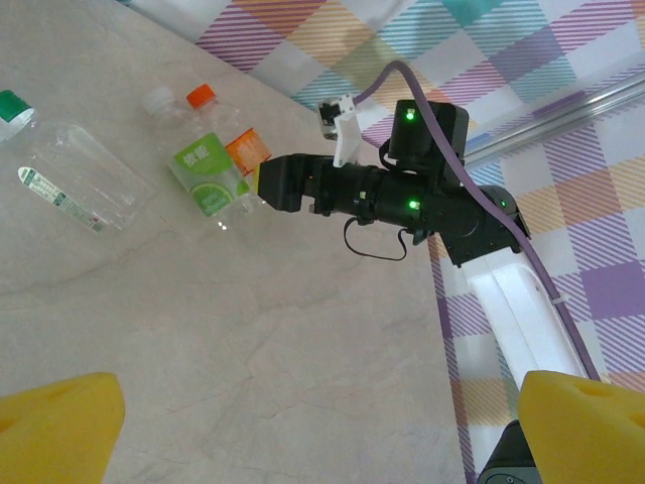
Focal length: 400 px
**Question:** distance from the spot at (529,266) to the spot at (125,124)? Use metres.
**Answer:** They're about 0.422 m apart.

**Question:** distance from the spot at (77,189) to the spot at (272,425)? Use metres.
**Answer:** They're about 0.319 m apart.

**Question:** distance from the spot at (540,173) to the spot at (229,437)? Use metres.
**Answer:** They're about 0.742 m apart.

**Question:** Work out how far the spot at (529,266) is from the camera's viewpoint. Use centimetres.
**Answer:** Roughly 34.3 cm from the viewpoint.

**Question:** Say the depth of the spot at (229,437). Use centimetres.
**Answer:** 40.8 cm.

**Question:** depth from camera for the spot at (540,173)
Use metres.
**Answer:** 0.787 m.

